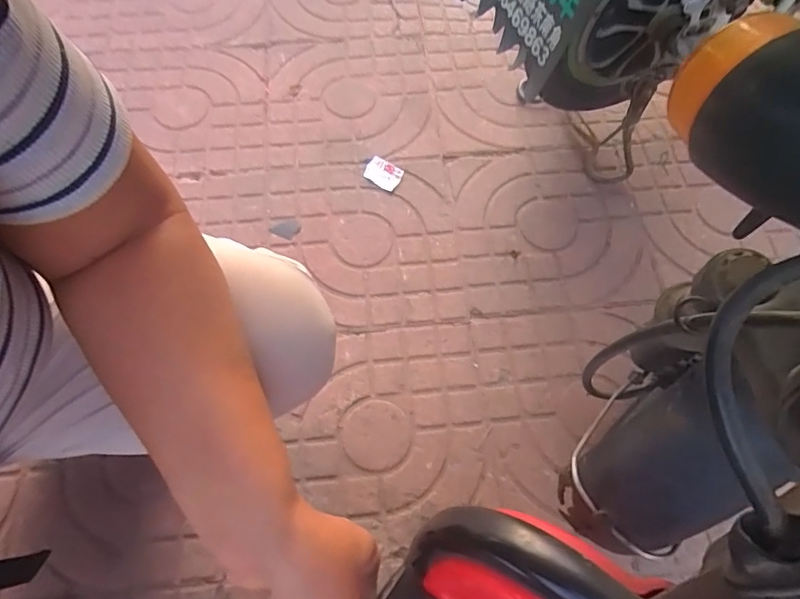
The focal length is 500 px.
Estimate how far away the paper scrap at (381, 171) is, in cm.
82.9
